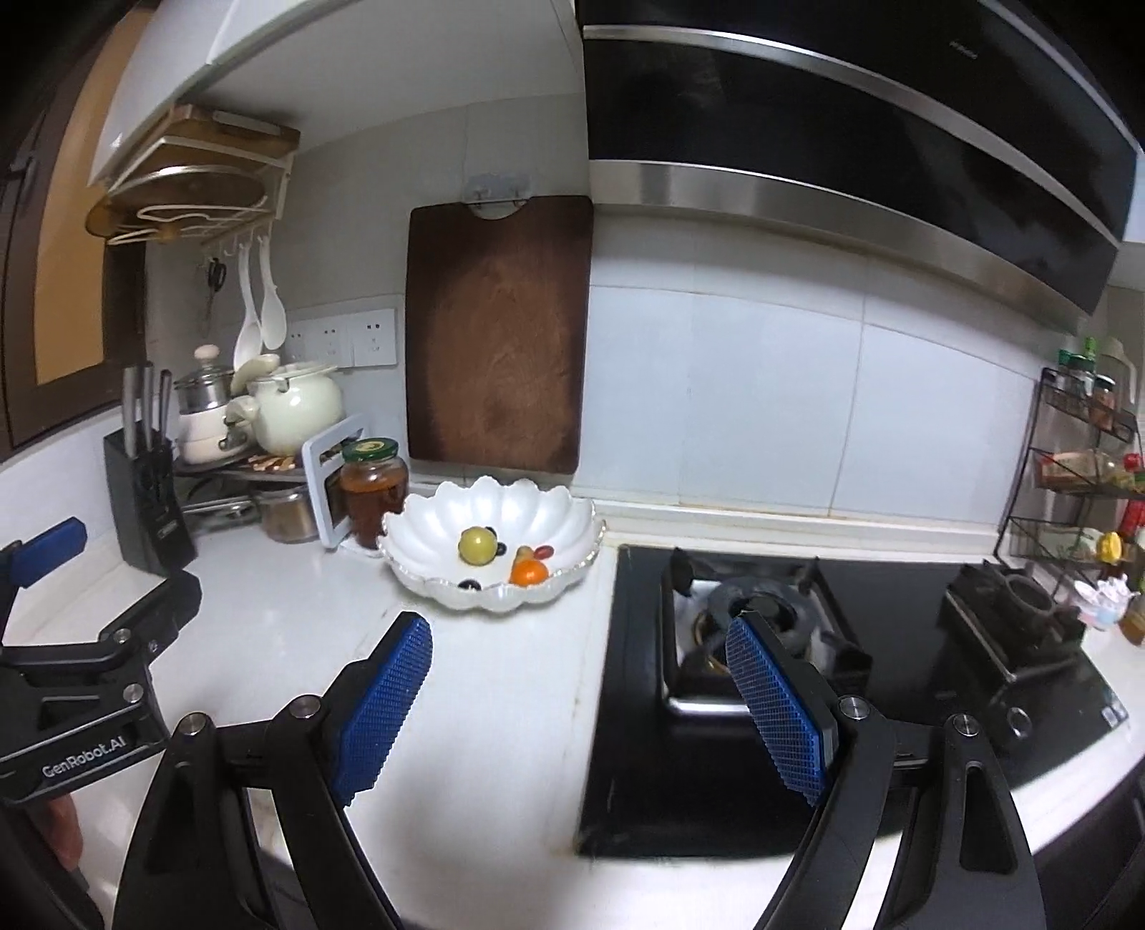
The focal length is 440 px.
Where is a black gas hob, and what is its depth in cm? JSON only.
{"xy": [681, 773], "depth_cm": 29.3}
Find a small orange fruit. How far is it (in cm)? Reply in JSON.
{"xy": [522, 573], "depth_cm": 49.5}
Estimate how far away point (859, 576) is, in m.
0.548
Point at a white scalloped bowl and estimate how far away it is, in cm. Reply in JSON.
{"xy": [419, 544], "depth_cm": 57.2}
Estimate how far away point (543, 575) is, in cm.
49.7
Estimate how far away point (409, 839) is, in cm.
22.7
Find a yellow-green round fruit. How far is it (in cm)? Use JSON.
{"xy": [479, 544], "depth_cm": 54.4}
